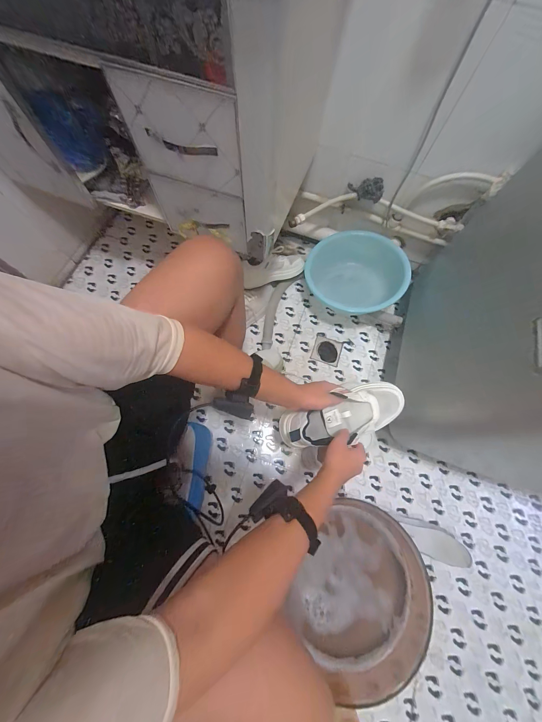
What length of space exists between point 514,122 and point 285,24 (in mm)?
602

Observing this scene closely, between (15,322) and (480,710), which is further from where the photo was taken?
(480,710)

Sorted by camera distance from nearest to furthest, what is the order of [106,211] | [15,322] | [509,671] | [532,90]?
[15,322], [532,90], [509,671], [106,211]

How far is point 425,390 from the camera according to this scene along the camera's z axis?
0.804 metres

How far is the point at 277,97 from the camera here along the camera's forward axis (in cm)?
50.5

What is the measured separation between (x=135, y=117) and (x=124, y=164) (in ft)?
0.819

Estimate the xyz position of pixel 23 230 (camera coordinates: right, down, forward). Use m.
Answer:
(-0.781, -0.413, 0.782)

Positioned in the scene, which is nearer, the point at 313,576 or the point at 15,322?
the point at 15,322

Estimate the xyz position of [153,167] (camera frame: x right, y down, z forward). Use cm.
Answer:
(-22.8, -37.7, 48.2)

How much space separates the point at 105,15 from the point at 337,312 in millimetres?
843

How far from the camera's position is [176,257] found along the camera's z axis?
42.2 centimetres

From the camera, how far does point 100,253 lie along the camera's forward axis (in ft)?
3.178

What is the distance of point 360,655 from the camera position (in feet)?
1.627

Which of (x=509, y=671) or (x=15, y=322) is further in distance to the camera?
(x=509, y=671)

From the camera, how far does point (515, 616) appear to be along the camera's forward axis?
0.694 metres

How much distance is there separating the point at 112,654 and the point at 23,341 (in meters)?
0.275

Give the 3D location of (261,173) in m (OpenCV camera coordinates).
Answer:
(-0.029, -0.574, 0.760)

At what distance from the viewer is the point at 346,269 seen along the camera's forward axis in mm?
941

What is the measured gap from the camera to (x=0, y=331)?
200 millimetres

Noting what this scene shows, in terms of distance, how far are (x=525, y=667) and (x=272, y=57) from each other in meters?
1.488

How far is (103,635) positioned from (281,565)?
0.599ft

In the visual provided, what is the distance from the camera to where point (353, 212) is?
871 mm

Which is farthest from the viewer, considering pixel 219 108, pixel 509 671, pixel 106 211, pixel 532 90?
pixel 106 211
